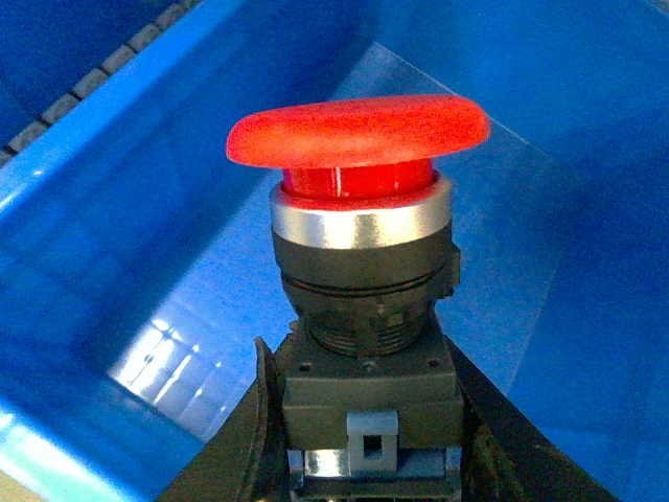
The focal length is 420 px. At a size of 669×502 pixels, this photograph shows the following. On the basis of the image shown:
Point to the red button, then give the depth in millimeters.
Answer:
[359, 200], 67 millimeters

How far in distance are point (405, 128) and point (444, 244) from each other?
22 mm

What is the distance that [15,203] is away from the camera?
16.6cm

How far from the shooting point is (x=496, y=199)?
409mm

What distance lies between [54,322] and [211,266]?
0.381ft

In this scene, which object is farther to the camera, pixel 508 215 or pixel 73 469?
pixel 508 215

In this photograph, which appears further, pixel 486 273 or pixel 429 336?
pixel 486 273

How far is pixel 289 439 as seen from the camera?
0.246 ft

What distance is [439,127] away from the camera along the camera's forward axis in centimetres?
6.3

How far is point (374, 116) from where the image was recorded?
2.44 inches

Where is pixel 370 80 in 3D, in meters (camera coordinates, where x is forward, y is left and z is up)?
(0.419, -0.036, 0.178)

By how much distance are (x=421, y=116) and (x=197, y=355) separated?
0.285 m

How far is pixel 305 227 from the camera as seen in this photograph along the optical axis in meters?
0.068

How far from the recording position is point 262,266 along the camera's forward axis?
1.121ft

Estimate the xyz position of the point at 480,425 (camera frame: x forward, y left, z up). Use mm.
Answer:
(70, -24, -28)

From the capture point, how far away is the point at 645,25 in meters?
0.310

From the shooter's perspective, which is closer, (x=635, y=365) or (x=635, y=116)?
(x=635, y=365)

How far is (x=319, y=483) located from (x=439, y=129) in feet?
0.216
